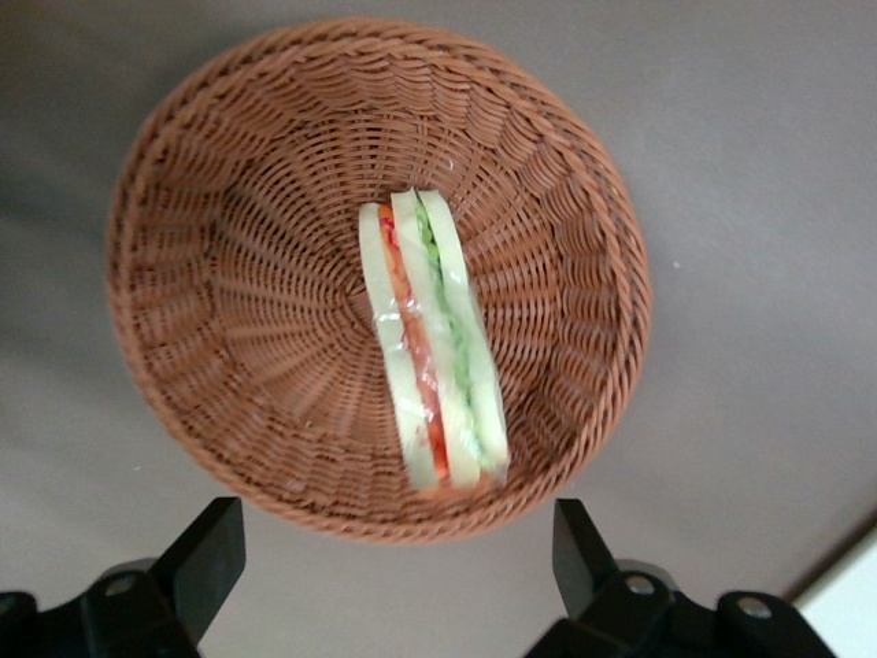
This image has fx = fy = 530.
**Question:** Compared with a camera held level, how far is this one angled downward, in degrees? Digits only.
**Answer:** 68

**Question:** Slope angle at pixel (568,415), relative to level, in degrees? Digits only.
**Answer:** 64

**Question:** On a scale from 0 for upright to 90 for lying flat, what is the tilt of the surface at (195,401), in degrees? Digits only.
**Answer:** 29

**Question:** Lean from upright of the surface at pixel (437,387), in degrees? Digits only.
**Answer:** 50

